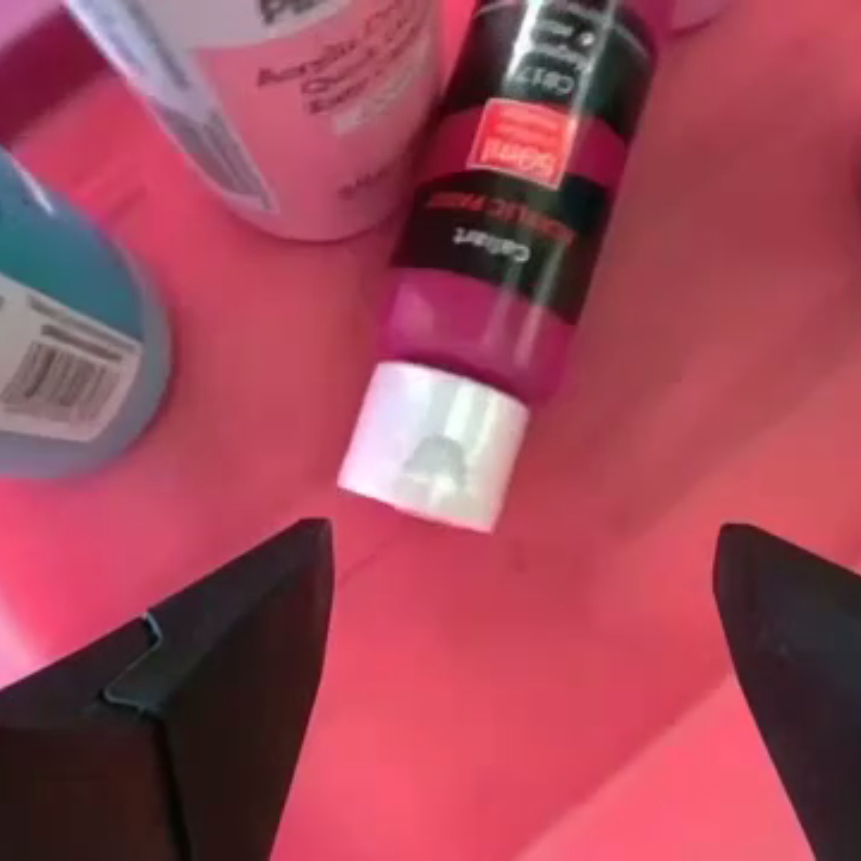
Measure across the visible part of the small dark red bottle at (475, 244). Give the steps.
Actual size ≈ 3.0 cm
Edges: (407, 224), (588, 279)
Size in pixels = √((588 - 407)² + (279 - 224)²) = 189 px
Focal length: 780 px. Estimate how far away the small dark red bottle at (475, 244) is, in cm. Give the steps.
Depth = focal length × actual size / size in pixels = 780 × 3.0 / 189 = 12.4 cm
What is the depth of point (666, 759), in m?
0.142
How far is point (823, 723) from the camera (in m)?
0.080
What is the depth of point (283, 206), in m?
0.130
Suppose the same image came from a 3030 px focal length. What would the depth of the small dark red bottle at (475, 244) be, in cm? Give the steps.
Depth = focal length × actual size / size in pixels = 3030 × 3.0 / 189 = 48.1 cm
